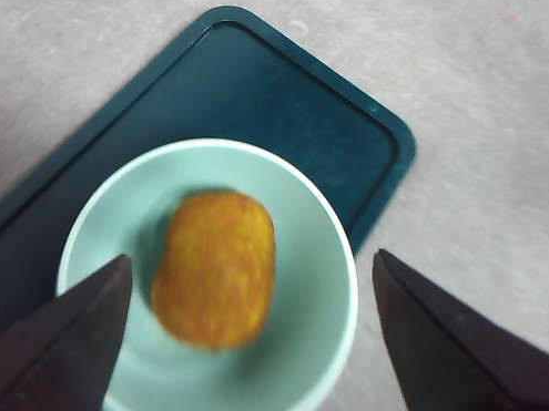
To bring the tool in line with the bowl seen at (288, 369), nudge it right.
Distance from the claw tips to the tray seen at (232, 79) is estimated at eight inches.
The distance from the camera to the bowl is nine inches.
